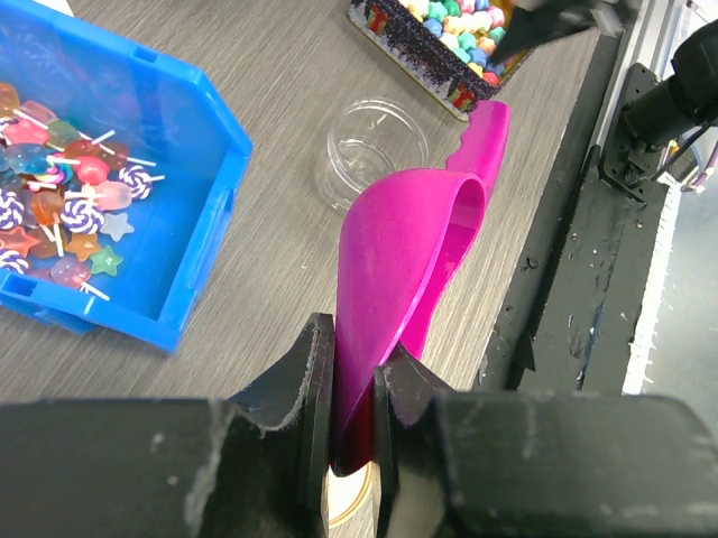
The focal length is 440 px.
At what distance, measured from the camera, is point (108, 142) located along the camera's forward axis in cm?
32.2

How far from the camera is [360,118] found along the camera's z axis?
41.4cm

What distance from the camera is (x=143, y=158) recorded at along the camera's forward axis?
1.099ft

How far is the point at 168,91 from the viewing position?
0.26 m

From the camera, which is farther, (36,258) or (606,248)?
(606,248)

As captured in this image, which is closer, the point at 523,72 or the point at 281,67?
the point at 281,67

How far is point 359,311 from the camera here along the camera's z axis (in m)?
0.12

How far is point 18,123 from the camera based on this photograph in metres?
0.28

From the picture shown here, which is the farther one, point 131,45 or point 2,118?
point 2,118

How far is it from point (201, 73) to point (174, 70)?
0.01m

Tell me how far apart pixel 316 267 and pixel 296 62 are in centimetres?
19.9

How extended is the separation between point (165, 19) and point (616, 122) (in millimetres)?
496

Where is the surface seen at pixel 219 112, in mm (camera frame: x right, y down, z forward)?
(-87, -98, 270)

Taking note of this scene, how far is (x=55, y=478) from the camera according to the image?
30 mm

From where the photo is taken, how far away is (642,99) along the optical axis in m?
0.50

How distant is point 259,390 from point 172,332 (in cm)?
19.7

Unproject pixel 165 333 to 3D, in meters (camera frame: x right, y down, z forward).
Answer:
(-0.112, 0.036, 0.252)

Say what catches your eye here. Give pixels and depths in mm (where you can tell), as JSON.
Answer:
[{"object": "clear jar", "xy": [376, 147]}, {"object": "magenta scoop", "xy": [410, 258], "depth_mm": 117}, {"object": "blue bin", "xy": [203, 224], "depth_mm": 284}, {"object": "candies", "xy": [51, 191], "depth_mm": 297}]
